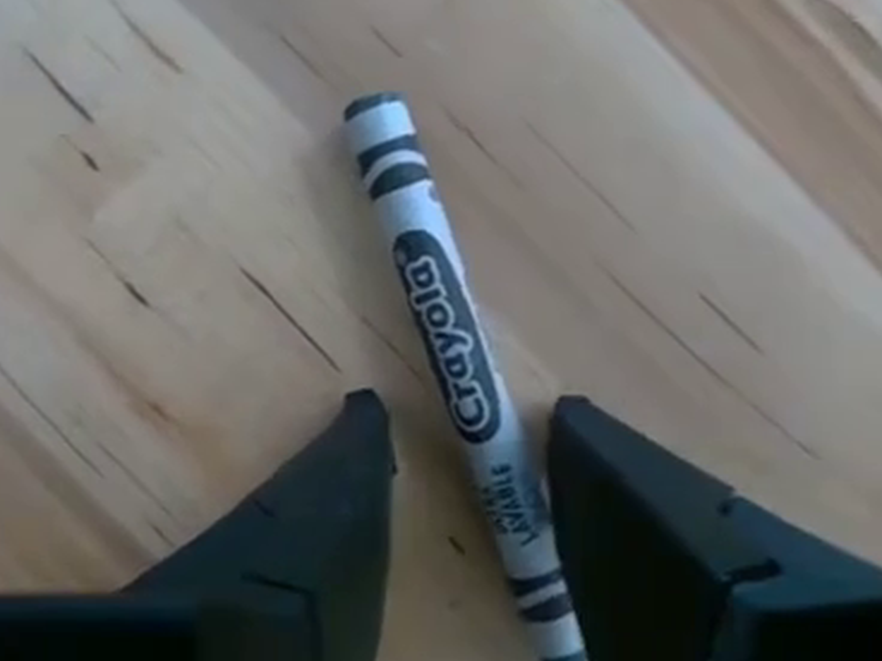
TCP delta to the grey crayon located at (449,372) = Left 0 cm; up 1 cm; back 0 cm.
